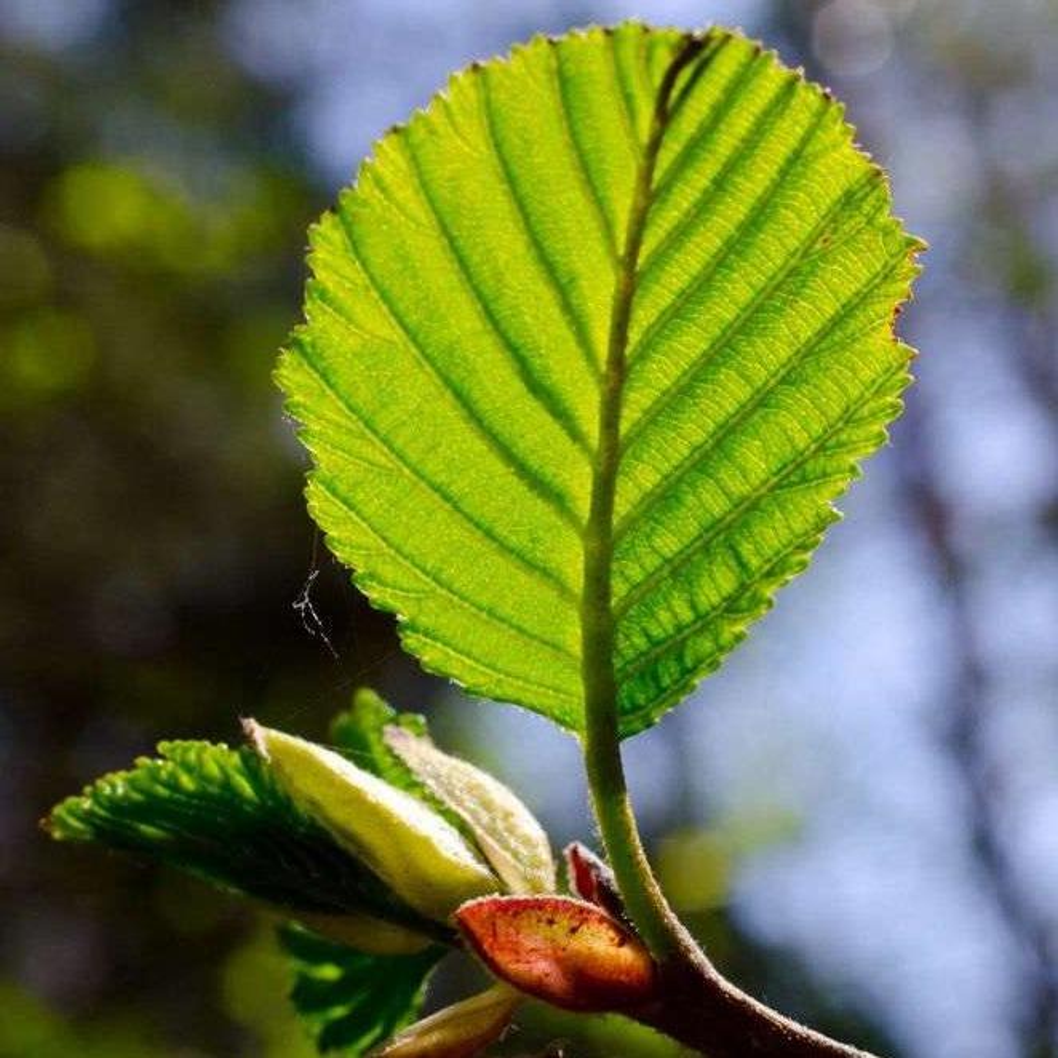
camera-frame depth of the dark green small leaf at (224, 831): 136 mm
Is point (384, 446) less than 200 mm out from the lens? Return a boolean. true
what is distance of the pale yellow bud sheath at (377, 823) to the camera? 128 mm
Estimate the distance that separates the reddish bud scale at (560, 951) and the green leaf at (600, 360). 34 mm
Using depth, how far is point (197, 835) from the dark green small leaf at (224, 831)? 2 mm
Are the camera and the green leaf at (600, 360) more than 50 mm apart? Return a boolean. true
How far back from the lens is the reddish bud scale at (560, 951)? 121 mm
